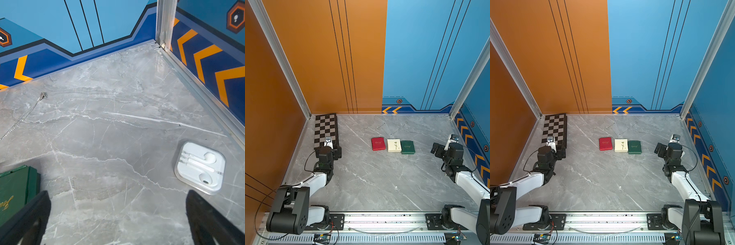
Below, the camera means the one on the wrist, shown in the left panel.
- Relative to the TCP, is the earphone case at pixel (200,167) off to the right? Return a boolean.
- true
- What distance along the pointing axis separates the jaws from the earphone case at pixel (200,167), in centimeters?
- 9 cm
